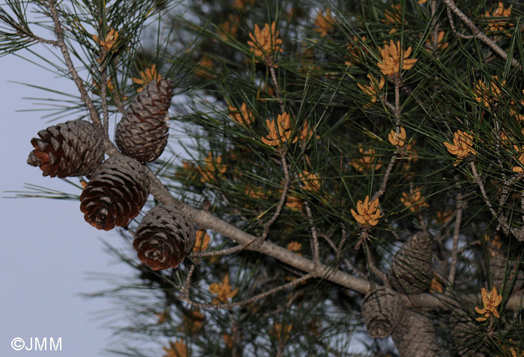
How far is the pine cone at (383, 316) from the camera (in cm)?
227.9
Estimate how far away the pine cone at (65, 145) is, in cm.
210.9
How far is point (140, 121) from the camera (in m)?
2.160
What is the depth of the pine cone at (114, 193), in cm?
210.1
